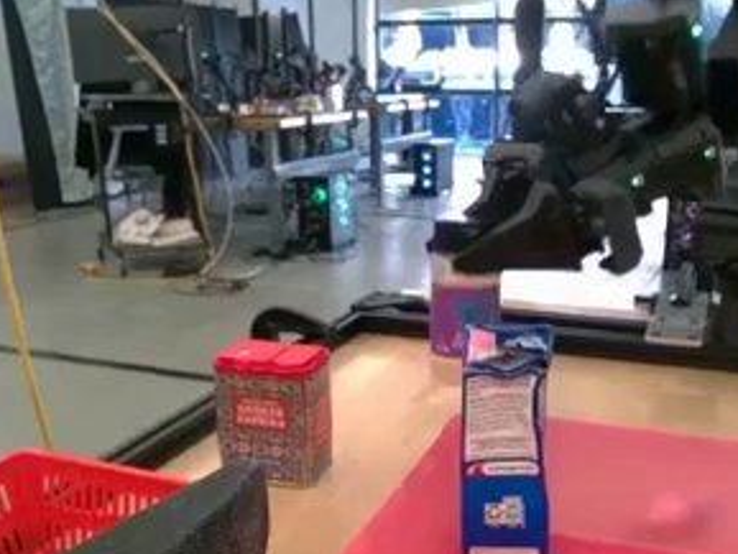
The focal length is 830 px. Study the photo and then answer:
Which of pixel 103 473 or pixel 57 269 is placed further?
pixel 57 269

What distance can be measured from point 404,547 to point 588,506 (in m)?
0.124

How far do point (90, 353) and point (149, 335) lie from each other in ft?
0.914

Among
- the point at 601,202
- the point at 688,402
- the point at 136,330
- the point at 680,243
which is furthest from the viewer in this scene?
the point at 136,330

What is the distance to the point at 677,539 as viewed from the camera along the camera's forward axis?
424mm

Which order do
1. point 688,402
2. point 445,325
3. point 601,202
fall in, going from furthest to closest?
point 688,402, point 445,325, point 601,202

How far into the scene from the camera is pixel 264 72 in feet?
16.534

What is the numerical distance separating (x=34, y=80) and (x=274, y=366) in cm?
567.1

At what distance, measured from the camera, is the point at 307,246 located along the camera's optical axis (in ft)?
16.577

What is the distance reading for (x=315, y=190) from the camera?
16.325ft

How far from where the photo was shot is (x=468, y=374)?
37.0 cm

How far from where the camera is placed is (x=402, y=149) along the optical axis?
5185 mm

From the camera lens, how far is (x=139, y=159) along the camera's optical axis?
4.781 metres

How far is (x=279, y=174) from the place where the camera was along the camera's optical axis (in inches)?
196.11

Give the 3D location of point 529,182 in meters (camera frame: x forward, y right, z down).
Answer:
(0.563, 0.110, -0.064)

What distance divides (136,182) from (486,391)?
475.5 cm

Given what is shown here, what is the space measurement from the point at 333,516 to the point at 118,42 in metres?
4.491

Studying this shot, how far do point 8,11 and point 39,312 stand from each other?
2.524 meters

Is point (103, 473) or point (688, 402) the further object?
point (688, 402)

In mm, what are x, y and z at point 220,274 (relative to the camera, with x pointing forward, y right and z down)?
(4543, -781, -4)

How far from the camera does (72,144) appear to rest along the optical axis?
18.688 ft

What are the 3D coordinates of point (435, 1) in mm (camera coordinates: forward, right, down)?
(5211, 422, -1687)

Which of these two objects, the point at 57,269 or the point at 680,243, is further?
the point at 57,269
